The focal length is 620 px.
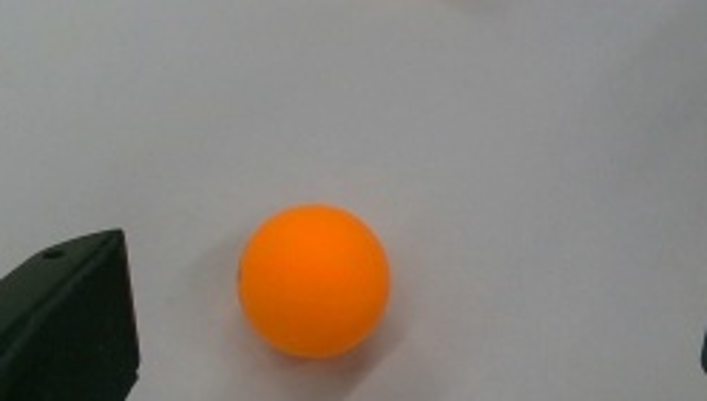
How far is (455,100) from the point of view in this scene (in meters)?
0.238

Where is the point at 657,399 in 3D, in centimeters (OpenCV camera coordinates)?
(8.9, 5.8, 17.6)

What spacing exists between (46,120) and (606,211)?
19.4 cm

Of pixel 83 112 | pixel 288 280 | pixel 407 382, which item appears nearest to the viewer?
pixel 288 280

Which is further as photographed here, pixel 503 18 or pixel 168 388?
pixel 503 18

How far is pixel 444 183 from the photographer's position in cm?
21.4

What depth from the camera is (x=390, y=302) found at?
0.184 metres

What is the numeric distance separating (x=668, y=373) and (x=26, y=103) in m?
0.225

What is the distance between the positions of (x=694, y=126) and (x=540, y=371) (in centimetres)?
13.4

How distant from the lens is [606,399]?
17.4 centimetres

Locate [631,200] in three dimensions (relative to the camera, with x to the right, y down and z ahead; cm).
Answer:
(10.0, 0.0, 22.1)

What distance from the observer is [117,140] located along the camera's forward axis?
0.677 feet

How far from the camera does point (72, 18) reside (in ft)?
0.779

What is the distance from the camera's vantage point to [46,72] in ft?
0.722

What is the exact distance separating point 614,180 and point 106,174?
0.581 feet

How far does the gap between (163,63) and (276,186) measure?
0.225 feet

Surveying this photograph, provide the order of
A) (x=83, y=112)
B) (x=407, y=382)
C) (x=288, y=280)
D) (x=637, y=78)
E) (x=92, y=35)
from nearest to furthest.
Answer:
(x=288, y=280)
(x=407, y=382)
(x=83, y=112)
(x=92, y=35)
(x=637, y=78)

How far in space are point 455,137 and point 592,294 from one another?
73mm

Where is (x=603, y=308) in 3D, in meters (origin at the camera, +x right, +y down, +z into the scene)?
(0.079, 0.034, 0.193)

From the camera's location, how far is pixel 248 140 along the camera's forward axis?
0.700 ft

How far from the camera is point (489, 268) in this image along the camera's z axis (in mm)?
196

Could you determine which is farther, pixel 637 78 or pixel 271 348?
pixel 637 78

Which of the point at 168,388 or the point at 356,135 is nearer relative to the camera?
the point at 168,388
